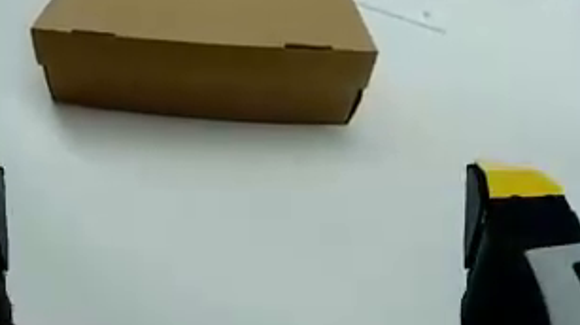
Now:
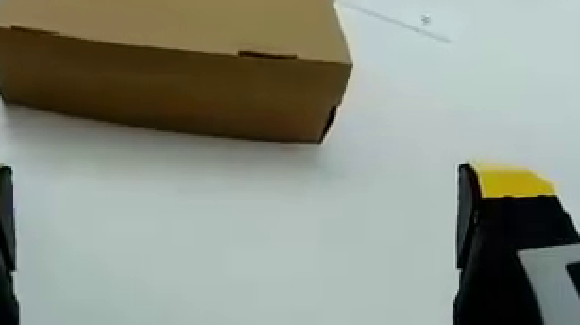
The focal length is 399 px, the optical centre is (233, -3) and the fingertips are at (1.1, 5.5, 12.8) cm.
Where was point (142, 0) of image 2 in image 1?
[187, 4]
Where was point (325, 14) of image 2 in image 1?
[349, 10]
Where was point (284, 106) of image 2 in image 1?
[314, 92]
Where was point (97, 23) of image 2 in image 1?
[151, 25]
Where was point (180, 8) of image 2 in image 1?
[222, 9]
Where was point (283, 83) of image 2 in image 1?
[314, 71]
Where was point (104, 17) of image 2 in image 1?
[157, 20]
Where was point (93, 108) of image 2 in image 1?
[141, 102]
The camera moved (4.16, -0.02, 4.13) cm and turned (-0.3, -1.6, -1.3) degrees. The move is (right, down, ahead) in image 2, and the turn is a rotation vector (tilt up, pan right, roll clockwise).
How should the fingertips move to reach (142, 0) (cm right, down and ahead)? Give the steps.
Same point in image 1: (187, 4)
Lens distortion: small
Corrected for the turn = (187, 4) rotated by (0.3, 1.6, 1.3) degrees = (198, 1)
Shift in x = 198 - 142 = 56 px
Pixels from centre = 198 - 233 = -35 px
Depth = (focal length · move right - pixels from centre · move ahead) / shift = (399 · 4.16 - (-35) · 4.13) / 56 = (1659.84 - (-144.55)) / 56 = 1804.39 / 56 = 32.2 cm
Right of the camera ≈ -7.5 cm
Down from the camera ≈ 0.3 cm
From the fingertips = (right, down, depth) - fingertips = (-7.5, 0.3, 32.2) - (1.1, 5.5, 12.8) = (-8.6, -5.2, 19.4) cm
Between the fingers? no
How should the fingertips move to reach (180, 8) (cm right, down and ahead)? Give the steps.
Same point in image 1: (222, 9)
Lens distortion: small
Corrected for the turn = (222, 9) rotated by (0.3, 1.6, 1.3) degrees = (233, 7)
Shift in x = 233 - 180 = 53 px
Pixels from centre = 233 - 233 = 0 px
Depth = (focal length · move right - pixels from centre · move ahead) / shift = (399 · 4.16 - 0 · 4.13) / 53 = (1659.84 - 0) / 53 = 1659.84 / 53 = 31.3 cm
Right of the camera = (x - centre x) · depth / focal length = (180 - 233) · 31.3 / 399 = -4.2 cm
Down from the camera = (y - centre y) · depth / focal length = (8 - (-3)) · 31.3 / 399 = 0.9 cm
From the fingertips = (right, down, depth) - fingertips = (-4.2, 0.9, 31.3) - (1.1, 5.5, 12.8) = (-5.3, -4.6, 18.5) cm
Between the fingers? no
